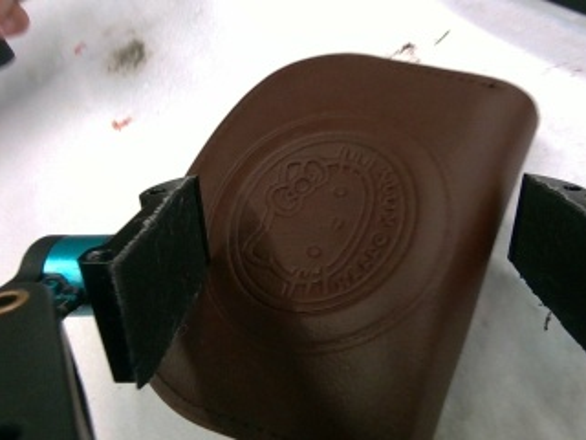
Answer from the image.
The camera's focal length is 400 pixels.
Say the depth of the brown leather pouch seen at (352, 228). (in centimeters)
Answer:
Approximately 9.0 cm.
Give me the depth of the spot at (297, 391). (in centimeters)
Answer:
Maybe 8.2 cm.
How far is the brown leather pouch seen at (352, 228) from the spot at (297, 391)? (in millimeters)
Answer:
Roughly 37 mm in a straight line.
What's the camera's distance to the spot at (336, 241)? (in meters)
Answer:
0.091 m or so.
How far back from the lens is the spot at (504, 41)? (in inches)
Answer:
Approximately 5.4 in.
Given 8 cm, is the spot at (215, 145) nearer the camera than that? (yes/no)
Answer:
no
